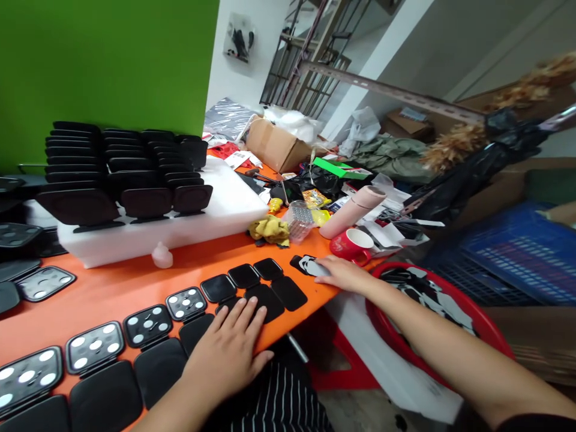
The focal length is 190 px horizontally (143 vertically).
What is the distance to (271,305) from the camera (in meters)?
0.369

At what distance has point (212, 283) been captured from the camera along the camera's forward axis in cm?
36.4

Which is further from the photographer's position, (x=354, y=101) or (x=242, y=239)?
(x=354, y=101)

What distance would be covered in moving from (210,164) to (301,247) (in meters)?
0.402

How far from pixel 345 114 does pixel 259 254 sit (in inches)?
85.38

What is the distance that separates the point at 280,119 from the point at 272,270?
2.463 ft

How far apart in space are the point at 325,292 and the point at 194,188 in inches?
15.87

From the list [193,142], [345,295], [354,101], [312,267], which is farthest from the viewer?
[354,101]

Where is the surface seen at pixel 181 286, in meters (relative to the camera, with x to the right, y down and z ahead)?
(-0.202, 0.176, 0.338)

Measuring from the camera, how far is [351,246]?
0.518 meters

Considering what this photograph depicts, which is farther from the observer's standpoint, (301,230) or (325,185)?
(325,185)

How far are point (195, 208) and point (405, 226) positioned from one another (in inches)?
27.83

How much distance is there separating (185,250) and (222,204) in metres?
0.158

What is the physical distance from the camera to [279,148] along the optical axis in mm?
793

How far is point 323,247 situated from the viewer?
0.571 metres

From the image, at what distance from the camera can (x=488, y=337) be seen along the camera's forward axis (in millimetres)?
515

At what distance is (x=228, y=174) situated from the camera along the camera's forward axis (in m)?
0.486

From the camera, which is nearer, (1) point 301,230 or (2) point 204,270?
(2) point 204,270

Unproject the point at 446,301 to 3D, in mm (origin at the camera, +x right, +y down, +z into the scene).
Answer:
(432, 313, 567)

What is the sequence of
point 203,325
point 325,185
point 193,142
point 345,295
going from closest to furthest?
1. point 203,325
2. point 193,142
3. point 345,295
4. point 325,185

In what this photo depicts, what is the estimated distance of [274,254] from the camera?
480 millimetres

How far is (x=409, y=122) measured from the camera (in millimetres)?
1959

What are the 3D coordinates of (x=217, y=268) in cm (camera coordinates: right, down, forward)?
(-15.3, 14.9, 39.2)
